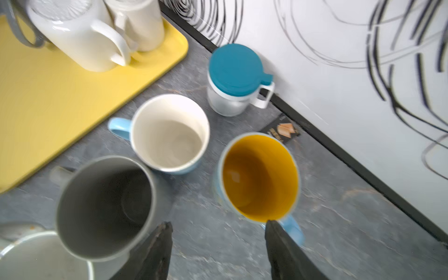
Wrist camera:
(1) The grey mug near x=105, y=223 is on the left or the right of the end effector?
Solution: Left.
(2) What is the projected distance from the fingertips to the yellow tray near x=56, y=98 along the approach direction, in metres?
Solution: 0.205 metres from the fingertips.
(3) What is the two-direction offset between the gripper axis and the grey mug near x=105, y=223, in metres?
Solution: The alignment correction needed for the grey mug near x=105, y=223 in gripper coordinates is 0.126 metres to the left and 0.071 metres down.
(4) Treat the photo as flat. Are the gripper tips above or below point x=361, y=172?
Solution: The gripper tips appear below point x=361, y=172 in the photo.
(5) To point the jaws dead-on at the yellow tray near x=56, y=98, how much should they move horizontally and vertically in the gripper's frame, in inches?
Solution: Move 10.6 inches to the left and 1.0 inches up.
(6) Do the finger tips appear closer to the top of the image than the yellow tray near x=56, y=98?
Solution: No.
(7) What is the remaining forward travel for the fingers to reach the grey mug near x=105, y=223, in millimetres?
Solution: 57 millimetres.
